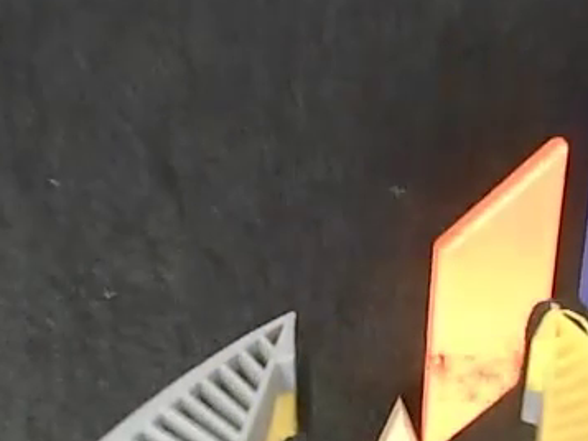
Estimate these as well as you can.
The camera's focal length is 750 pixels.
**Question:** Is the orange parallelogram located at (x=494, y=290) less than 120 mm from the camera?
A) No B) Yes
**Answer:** A

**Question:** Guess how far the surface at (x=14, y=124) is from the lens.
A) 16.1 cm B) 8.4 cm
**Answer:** A

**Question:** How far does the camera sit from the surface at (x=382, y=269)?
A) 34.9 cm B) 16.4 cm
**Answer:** B

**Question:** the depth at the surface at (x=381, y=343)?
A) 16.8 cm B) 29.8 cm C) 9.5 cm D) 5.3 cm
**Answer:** A

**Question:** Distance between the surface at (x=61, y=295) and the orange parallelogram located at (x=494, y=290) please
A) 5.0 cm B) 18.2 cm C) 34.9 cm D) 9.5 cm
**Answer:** D

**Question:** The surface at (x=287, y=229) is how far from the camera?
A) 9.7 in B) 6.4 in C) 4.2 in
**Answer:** B

